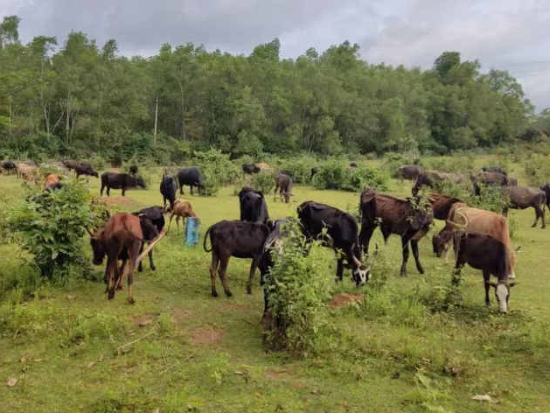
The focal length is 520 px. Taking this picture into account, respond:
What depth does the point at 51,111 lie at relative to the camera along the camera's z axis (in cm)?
4399

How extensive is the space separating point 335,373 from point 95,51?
156 feet

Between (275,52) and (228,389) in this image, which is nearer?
(228,389)

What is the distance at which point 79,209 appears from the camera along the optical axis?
825 centimetres

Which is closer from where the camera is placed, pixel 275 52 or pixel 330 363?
pixel 330 363

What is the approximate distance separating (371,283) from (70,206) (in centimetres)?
493

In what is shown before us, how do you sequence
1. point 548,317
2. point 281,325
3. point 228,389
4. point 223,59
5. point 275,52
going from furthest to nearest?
point 275,52 > point 223,59 > point 548,317 > point 281,325 > point 228,389

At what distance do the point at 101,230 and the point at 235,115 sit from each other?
40794mm

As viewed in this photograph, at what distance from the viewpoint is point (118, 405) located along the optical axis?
4.93 m

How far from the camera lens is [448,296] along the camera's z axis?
25.9ft

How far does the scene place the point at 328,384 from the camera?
219 inches

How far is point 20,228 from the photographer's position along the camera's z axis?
8.17 meters

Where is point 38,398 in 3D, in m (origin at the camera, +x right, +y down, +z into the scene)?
(-2.36, 1.92, 5.19)

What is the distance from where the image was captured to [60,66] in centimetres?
4348

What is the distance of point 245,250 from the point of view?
27.0ft

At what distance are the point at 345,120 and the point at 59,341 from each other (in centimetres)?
5013

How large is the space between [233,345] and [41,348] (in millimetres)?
2312

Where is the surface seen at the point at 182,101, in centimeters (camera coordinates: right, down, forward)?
(-863, -981, 4869)

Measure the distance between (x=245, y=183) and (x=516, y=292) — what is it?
15974 millimetres

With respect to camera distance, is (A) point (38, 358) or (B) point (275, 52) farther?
(B) point (275, 52)

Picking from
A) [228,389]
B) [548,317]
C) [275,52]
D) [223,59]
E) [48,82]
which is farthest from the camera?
[275,52]

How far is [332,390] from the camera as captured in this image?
17.8 feet

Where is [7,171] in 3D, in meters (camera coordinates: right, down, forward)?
(-15.17, -2.01, 29.46)
